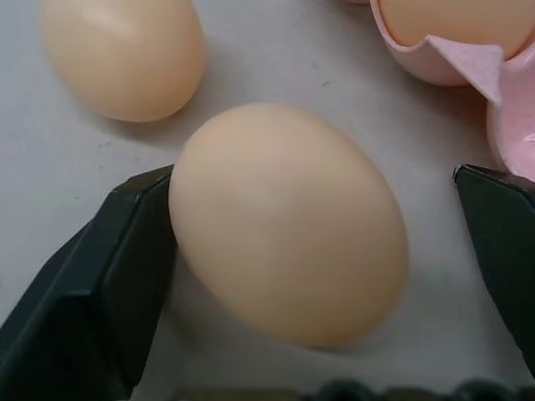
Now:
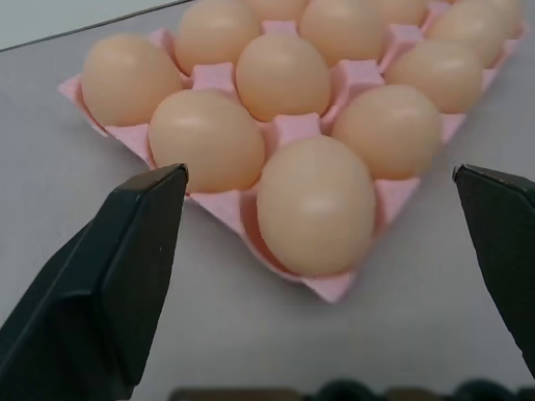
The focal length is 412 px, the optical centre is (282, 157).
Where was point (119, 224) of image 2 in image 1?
on the gripper
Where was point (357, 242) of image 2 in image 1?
moved
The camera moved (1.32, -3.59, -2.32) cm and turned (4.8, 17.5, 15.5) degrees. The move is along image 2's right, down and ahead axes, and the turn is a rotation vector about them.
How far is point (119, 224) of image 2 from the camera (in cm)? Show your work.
Same point in image 1: it moves with the camera, so can't triangulate
Depth by eye ~ 6.8 cm
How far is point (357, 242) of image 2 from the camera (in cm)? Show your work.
Same point in image 1: it moved, so can't triangulate
Depth by eye ~ 12.2 cm
